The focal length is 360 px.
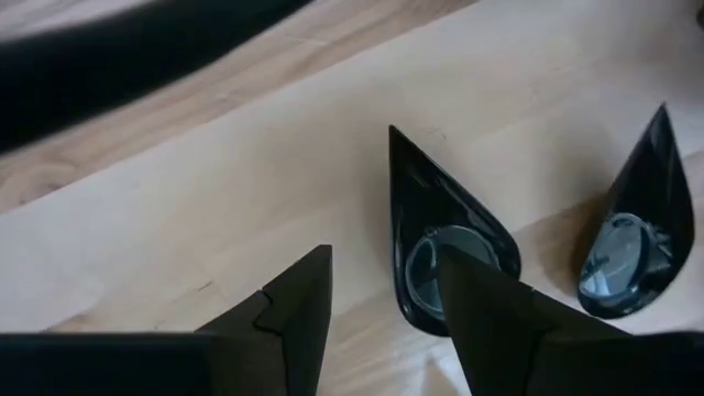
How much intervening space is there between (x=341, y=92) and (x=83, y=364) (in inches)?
3.99

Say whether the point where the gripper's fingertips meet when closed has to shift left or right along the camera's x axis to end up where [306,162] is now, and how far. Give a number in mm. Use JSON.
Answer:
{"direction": "left", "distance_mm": 27}

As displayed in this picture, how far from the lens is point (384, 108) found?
0.122 metres

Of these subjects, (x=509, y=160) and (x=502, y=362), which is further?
(x=509, y=160)

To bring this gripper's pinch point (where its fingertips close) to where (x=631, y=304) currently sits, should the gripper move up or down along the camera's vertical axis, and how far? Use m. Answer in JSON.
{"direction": "down", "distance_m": 0.025}

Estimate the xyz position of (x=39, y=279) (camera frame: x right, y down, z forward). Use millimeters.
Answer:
(-114, 28, 127)

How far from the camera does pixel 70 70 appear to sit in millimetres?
107

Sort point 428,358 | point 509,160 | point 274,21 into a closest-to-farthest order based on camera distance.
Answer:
point 274,21 → point 509,160 → point 428,358

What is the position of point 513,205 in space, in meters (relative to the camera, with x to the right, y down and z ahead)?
(0.062, 0.001, 0.140)

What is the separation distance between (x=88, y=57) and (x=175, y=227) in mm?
59

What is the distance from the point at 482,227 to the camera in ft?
0.418

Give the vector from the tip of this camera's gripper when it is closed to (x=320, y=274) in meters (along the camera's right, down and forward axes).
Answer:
(-0.018, -0.002, -0.025)

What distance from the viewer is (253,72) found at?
11.4cm

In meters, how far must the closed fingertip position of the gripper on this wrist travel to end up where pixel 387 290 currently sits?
0.040

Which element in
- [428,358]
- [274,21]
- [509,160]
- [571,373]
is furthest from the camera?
[428,358]

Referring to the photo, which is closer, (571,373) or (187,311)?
(571,373)

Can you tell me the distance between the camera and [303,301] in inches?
2.73

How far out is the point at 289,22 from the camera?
11.0cm

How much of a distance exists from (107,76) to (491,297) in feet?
0.411

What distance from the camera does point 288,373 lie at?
6.1 cm

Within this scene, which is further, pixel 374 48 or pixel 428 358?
pixel 428 358

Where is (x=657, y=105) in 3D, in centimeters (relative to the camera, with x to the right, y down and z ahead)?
(11.5, -3.7, 13.4)

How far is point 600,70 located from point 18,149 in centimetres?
19.9

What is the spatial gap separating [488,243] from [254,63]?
101 mm

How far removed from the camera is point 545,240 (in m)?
0.147

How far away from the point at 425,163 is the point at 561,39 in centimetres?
6.5

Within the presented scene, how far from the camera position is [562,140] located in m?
0.134
